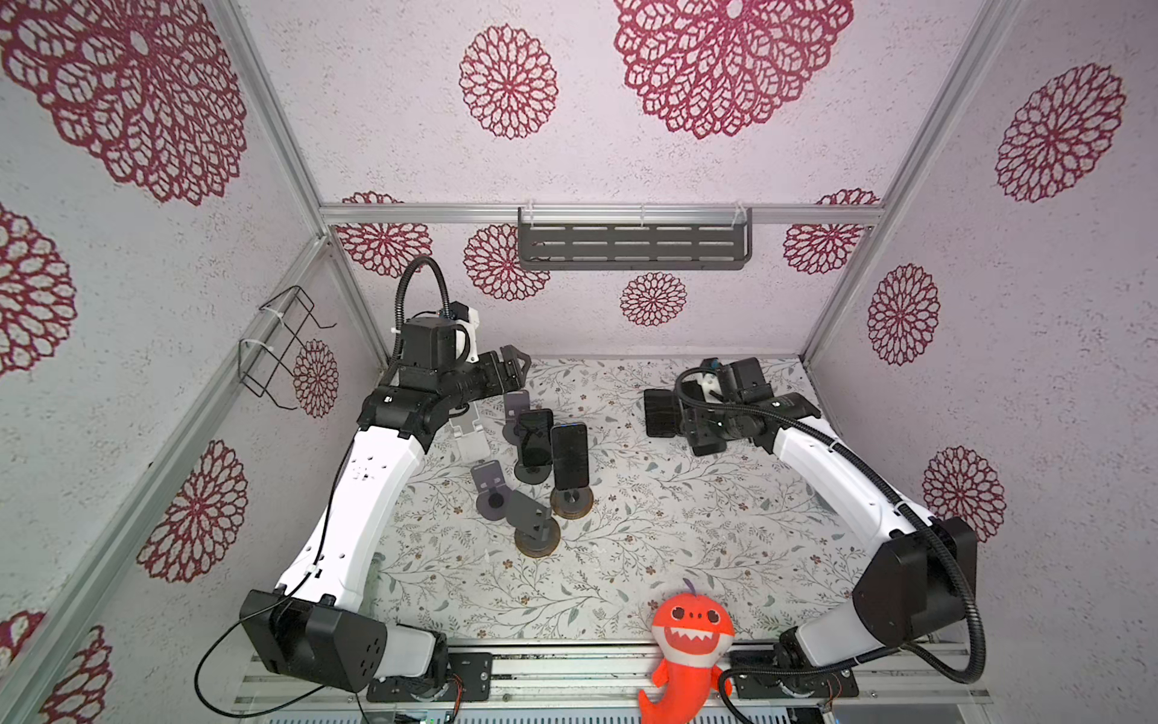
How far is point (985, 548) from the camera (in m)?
0.75
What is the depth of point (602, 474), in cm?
101.4
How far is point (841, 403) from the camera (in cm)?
116.2
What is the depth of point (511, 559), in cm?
89.0
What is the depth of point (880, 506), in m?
0.47
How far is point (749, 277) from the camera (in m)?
1.10
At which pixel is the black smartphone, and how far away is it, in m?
(660, 419), 1.102 m
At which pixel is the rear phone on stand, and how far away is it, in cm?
(535, 428), 106.9 cm
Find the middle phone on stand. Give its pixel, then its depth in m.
(572, 441), 0.868 m
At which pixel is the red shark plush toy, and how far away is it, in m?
(690, 626), 0.732 m
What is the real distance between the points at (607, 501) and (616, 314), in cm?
49.7
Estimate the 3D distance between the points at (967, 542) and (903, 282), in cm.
69.6
